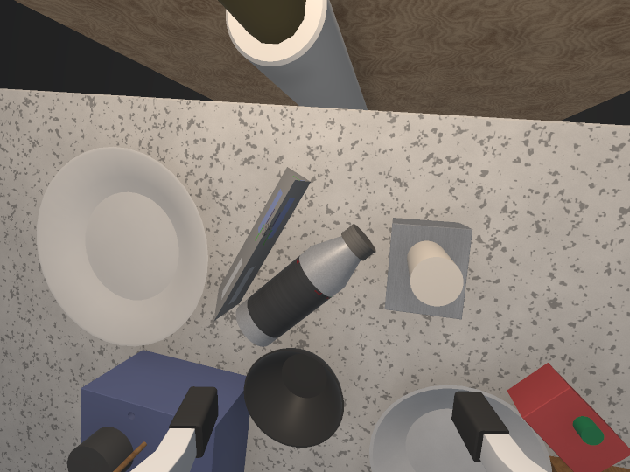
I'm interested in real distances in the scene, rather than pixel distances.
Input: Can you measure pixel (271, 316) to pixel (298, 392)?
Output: Roughly 102 millimetres
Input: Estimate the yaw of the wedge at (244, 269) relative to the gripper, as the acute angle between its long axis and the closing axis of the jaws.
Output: Roughly 60 deg
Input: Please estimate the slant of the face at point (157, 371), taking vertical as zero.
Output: Roughly 0 deg
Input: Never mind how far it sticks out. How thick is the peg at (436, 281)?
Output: Roughly 27 millimetres
